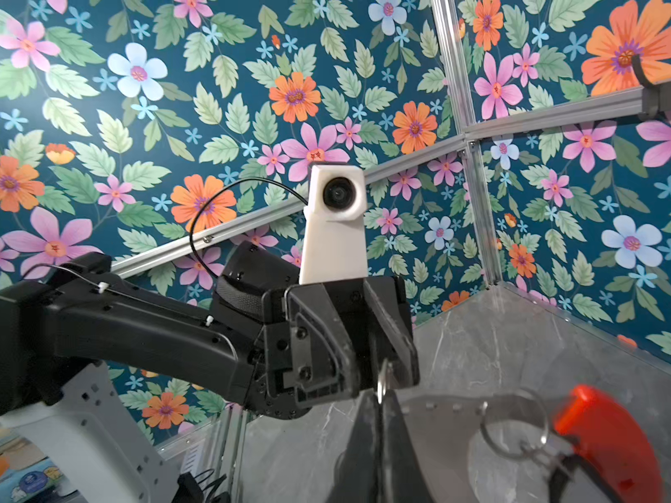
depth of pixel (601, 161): 401 millimetres
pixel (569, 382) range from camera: 432 millimetres
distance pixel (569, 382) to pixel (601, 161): 353 millimetres
